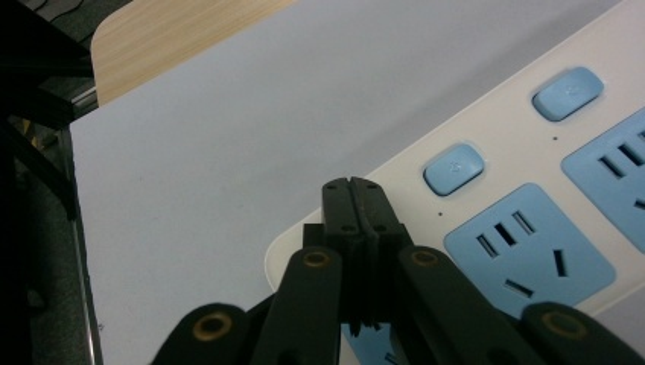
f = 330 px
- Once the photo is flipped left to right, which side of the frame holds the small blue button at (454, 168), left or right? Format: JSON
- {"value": "left"}
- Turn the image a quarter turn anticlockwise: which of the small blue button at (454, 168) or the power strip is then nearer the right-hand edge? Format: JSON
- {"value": "the power strip"}
